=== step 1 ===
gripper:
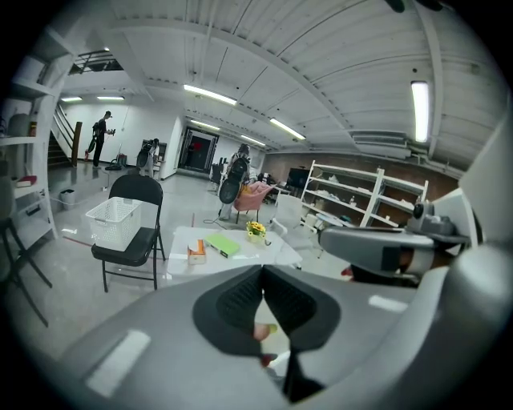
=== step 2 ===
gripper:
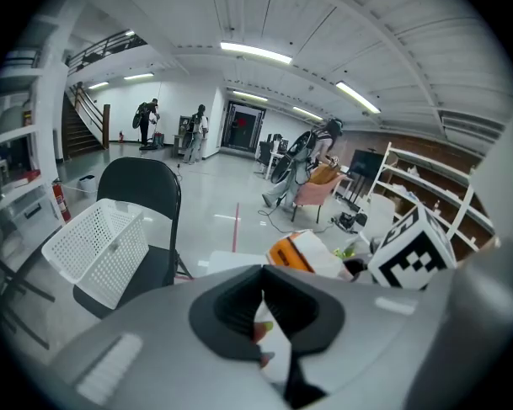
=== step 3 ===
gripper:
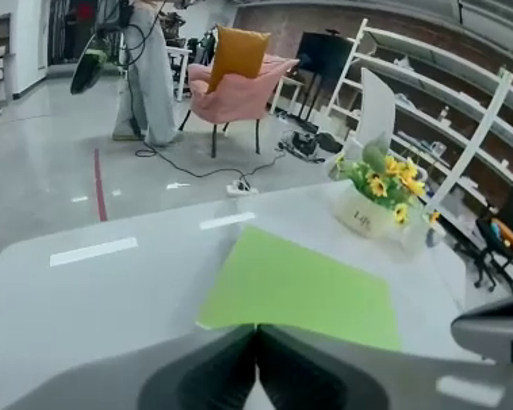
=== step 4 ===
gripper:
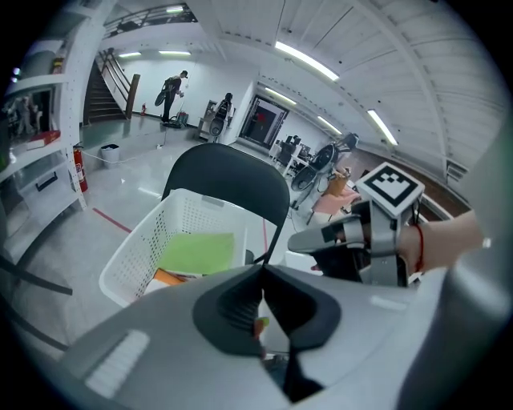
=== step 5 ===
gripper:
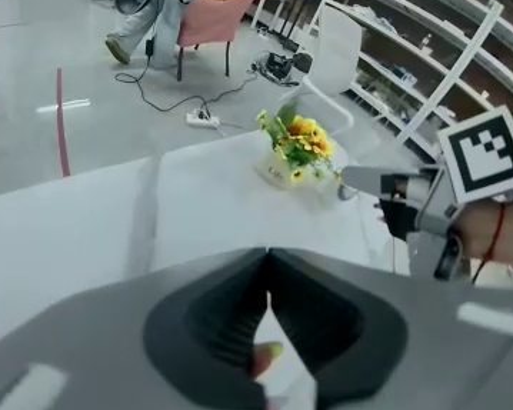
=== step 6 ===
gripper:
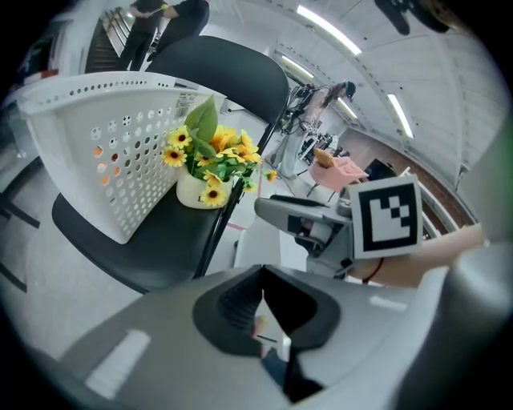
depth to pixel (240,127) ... 238 centimeters
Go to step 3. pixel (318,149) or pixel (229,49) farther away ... pixel (318,149)
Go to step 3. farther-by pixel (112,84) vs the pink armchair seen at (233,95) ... 157 centimeters
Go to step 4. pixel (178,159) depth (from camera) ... 34 centimeters
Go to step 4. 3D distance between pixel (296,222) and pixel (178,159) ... 173 centimeters
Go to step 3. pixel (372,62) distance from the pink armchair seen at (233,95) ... 243 centimeters
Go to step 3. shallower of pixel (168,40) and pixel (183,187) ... pixel (183,187)
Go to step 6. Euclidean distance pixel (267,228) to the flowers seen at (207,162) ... 28 centimeters
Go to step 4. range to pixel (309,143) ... 541 centimeters
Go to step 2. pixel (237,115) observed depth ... 457 centimeters
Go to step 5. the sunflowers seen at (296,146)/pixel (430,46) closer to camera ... the sunflowers seen at (296,146)
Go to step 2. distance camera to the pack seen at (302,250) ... 16 centimeters
